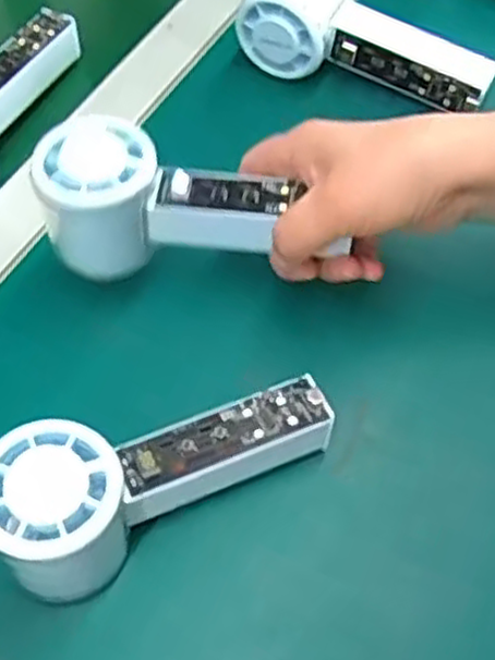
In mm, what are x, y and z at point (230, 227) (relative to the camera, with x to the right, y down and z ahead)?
(-8, -48, 380)

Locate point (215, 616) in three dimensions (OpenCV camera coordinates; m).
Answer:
(-0.013, 0.118, 0.336)

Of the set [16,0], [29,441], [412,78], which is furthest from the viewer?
[16,0]

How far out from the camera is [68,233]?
0.390m

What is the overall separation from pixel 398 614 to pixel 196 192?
20.8cm

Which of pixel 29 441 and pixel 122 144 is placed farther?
pixel 122 144

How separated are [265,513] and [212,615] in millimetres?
48

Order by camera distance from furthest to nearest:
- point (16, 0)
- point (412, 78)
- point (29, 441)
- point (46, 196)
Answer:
point (16, 0) → point (412, 78) → point (46, 196) → point (29, 441)

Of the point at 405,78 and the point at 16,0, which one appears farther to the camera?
the point at 16,0

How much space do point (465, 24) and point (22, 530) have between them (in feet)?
1.437

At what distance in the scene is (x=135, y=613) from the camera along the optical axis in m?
0.339

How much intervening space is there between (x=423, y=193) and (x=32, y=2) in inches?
31.55

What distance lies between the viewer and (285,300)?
0.412 m

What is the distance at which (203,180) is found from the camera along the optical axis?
38.6 centimetres

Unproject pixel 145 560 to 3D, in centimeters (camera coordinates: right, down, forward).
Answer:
(-4.4, 9.8, 34.5)

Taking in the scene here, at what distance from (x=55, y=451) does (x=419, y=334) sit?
0.633ft

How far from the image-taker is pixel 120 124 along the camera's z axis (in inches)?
14.94

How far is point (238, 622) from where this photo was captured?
0.335m

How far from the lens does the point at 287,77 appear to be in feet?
1.629

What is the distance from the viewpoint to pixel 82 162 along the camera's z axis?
1.206 ft

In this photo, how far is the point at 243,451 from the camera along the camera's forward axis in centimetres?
34.4

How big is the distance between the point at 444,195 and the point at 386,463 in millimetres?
124
